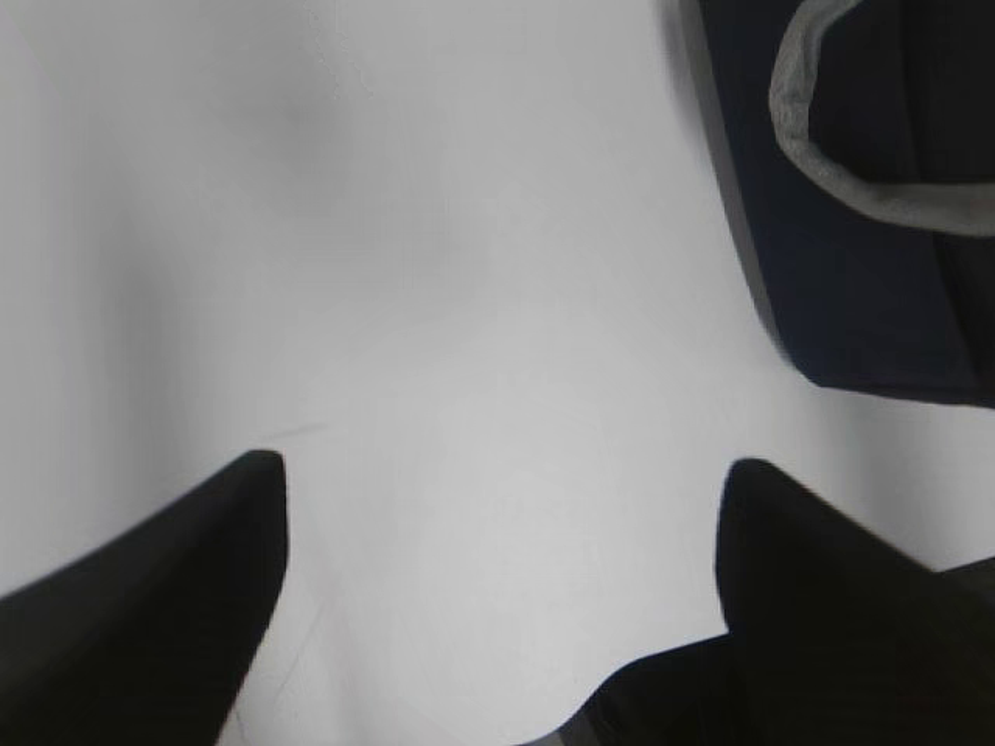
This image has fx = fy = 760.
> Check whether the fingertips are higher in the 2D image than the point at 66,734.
yes
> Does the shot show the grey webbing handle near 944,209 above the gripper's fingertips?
yes
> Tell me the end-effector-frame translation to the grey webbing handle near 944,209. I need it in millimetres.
right by 154 millimeters, then up by 21 millimeters, then forward by 171 millimeters
